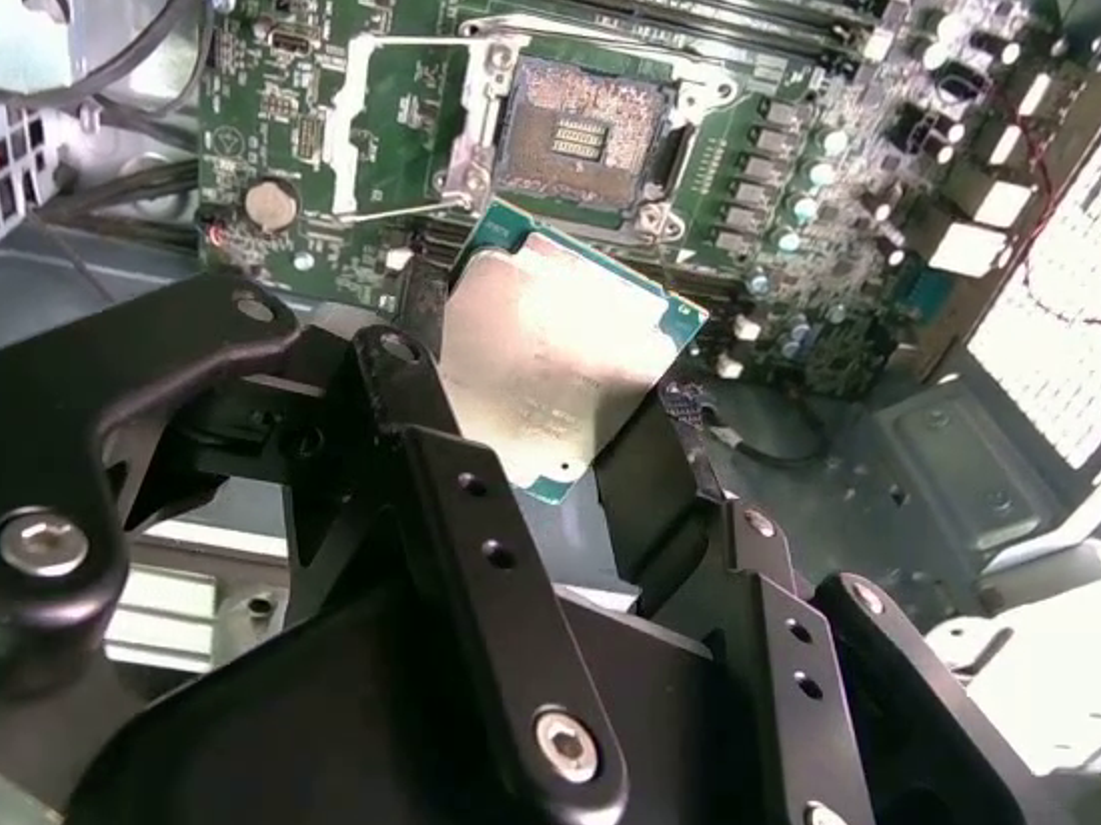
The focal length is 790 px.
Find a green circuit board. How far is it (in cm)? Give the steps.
Pixel: (737, 199)
Endpoints: (203, 162), (939, 162)
Size in the image = 939 - 203 = 736 px
True size ≈ 28.5 cm
Depth = focal length * true size / size in the image = 790 * 28.5 / 736 = 30.6 cm
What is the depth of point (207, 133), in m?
0.304
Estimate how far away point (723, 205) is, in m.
0.314
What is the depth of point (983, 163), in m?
0.289
